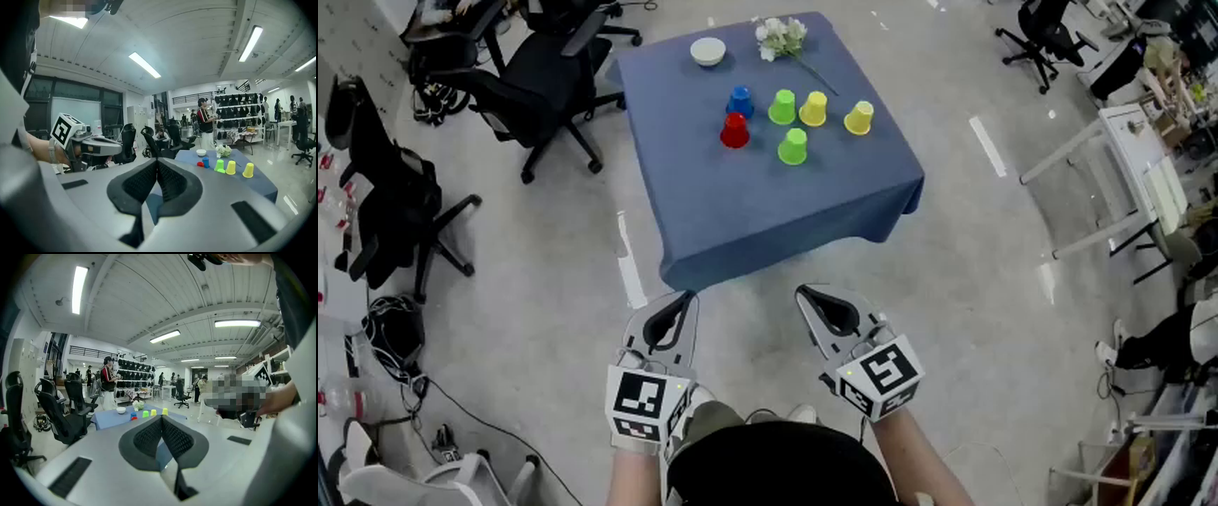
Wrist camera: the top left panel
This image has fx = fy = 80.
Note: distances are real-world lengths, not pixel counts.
distance from pixel (x=103, y=97) to pixel (x=85, y=115) is roughly 0.96 metres
distance from pixel (x=118, y=112) to pixel (x=173, y=76) is roughly 2.82 metres
distance from pixel (x=102, y=71) to pixel (x=226, y=118) is roughly 4.44 metres
Compared with pixel (x=226, y=118), pixel (x=189, y=75) is farther from the lens by 0.52 metres.
Between pixel (x=85, y=115) and pixel (x=103, y=97), the one that lies farther from the camera is pixel (x=103, y=97).
The camera sees pixel (x=102, y=71) at a depth of 1.91 metres.
By my estimate, pixel (x=173, y=76) is 2.80 metres from the camera.
The estimated depth of pixel (x=118, y=112) from the camera is 3.24 metres.
